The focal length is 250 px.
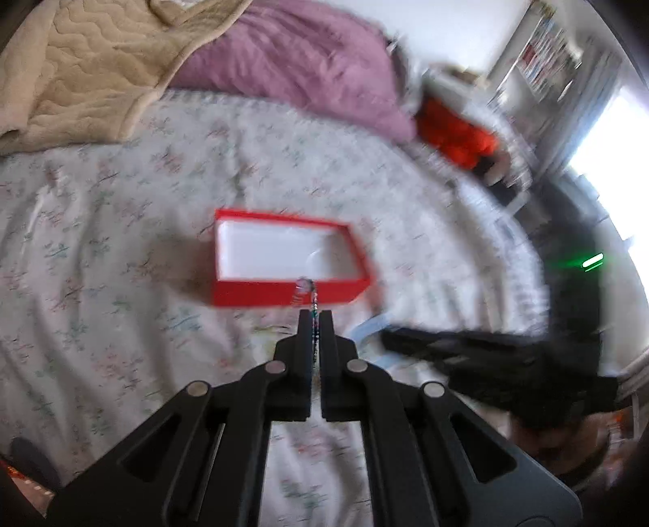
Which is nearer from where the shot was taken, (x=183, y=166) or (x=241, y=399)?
(x=241, y=399)

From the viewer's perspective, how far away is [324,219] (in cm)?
39.9

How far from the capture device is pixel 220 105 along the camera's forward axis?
1.373 ft

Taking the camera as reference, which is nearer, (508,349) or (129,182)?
(508,349)

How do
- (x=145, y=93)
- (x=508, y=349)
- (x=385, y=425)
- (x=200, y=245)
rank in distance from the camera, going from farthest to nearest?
(x=145, y=93)
(x=200, y=245)
(x=508, y=349)
(x=385, y=425)

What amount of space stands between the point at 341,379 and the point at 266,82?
662mm

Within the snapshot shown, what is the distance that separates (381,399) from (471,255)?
0.610 m

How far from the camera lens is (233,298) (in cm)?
23.7

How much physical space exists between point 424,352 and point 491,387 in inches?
2.24

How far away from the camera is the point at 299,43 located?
517 millimetres

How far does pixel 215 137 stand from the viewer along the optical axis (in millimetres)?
364

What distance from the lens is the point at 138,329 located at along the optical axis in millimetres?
191

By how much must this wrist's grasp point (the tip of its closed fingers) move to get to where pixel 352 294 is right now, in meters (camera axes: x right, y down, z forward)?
(0.047, 0.013, 0.170)

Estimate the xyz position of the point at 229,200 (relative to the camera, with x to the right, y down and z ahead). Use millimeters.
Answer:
(-120, -78, 335)

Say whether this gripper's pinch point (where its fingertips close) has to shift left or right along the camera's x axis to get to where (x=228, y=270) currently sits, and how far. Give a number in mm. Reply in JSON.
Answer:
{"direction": "left", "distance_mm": 85}

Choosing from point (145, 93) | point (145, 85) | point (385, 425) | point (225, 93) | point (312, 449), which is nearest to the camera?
point (385, 425)

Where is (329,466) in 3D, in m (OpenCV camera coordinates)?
(0.015, 0.211, 0.182)

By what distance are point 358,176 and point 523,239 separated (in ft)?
2.817

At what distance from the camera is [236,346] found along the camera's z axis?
0.746 ft

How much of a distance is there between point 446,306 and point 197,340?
0.397 meters

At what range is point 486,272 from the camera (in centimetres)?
50.6

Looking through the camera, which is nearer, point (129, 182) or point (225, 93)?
point (129, 182)

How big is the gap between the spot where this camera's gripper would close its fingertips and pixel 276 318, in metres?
0.148

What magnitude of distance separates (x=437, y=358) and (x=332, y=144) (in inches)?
19.00

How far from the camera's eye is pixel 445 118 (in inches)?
31.12

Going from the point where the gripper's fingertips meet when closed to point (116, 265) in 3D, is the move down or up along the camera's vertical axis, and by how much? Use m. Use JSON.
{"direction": "up", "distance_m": 0.024}

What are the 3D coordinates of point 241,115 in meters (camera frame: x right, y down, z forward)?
(-0.143, -0.273, 0.420)
